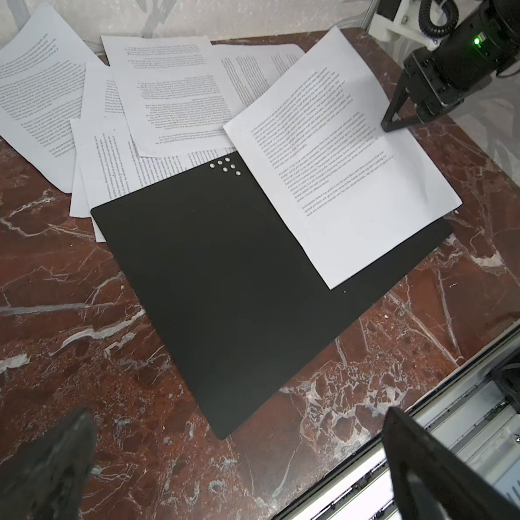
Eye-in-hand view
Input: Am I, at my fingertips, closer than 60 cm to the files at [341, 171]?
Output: yep
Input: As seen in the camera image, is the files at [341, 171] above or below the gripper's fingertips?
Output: above
